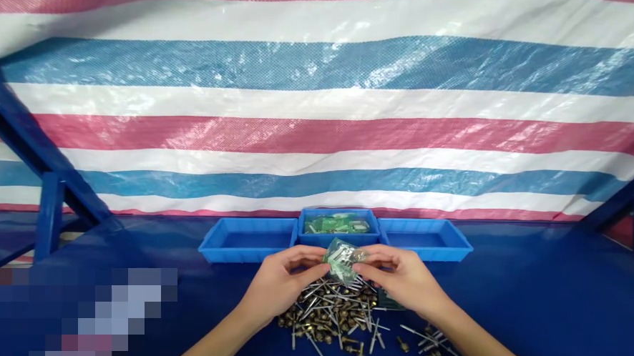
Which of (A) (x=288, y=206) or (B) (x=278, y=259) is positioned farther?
(A) (x=288, y=206)

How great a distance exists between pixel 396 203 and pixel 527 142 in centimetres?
27.4

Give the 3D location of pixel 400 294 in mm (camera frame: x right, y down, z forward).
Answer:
(95, 174, 235)

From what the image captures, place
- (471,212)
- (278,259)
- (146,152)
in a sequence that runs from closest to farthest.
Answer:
1. (278,259)
2. (146,152)
3. (471,212)

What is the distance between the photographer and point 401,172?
44.3 centimetres

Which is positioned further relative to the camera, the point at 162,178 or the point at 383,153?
the point at 162,178

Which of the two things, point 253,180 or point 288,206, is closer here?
point 253,180

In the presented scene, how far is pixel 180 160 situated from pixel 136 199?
0.593 ft

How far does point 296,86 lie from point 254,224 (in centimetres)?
32.4

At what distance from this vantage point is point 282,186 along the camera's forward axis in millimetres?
424

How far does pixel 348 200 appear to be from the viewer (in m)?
0.493

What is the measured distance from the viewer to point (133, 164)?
0.428m

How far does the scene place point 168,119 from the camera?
37.8 centimetres

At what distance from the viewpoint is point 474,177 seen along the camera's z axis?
43.0 cm

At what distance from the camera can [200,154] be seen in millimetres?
399

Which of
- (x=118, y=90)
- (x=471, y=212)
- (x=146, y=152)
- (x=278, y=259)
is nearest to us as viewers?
(x=278, y=259)

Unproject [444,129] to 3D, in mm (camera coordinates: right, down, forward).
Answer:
(222, -111, 376)

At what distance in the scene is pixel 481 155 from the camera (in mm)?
402

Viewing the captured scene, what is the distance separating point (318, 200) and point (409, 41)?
37.6cm

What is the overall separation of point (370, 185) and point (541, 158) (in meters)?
0.340

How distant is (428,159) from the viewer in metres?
0.416

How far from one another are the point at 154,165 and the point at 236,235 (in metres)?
0.225

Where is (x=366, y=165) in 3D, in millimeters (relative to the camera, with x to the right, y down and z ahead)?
(97, -30, 419)
